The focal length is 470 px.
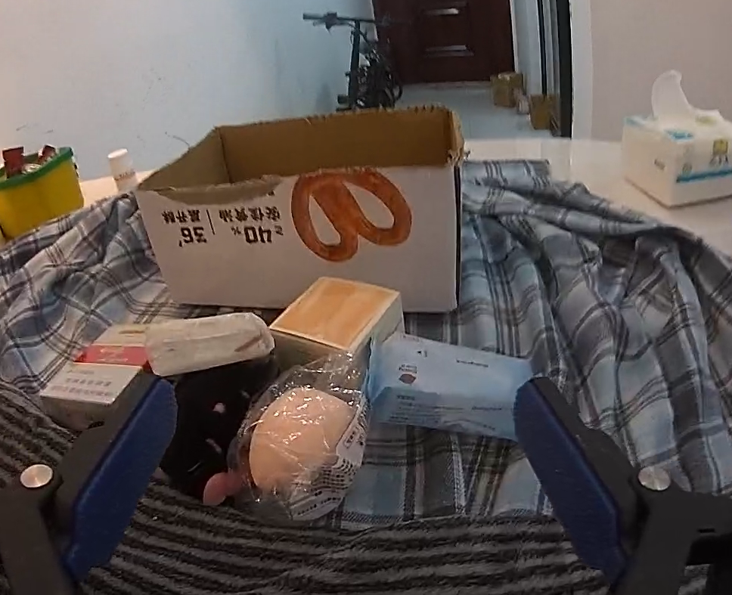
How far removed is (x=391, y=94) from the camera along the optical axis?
2.44 metres

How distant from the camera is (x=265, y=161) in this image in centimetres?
38.1

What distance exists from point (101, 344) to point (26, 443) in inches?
3.69

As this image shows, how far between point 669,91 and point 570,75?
7.159 ft

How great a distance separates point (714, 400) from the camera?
18.0cm

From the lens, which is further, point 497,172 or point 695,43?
point 695,43

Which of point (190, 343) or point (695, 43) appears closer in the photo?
point (190, 343)

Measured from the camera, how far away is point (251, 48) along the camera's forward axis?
161.7 cm

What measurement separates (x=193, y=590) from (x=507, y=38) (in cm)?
418.7

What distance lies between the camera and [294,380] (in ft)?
0.64

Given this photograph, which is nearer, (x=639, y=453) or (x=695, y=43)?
(x=639, y=453)

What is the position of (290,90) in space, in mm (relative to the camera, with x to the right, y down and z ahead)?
(-348, -965, 2003)

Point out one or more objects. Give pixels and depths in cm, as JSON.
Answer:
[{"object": "light blue packet", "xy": [449, 379], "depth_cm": 18.8}, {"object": "open cardboard box", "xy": [313, 232], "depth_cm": 26.6}, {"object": "white wrapped bar", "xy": [211, 342], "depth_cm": 19.7}, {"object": "tan box", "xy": [339, 315], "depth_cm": 22.9}, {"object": "tissue pack", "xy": [687, 156], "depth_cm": 32.6}, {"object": "table", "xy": [714, 232], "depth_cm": 32.0}]

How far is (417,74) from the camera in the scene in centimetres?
377.0

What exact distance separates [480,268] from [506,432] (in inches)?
5.75

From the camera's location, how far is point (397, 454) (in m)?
0.21

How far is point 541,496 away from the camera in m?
0.17

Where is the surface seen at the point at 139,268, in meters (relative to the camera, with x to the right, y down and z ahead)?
(-0.196, -0.023, 0.369)
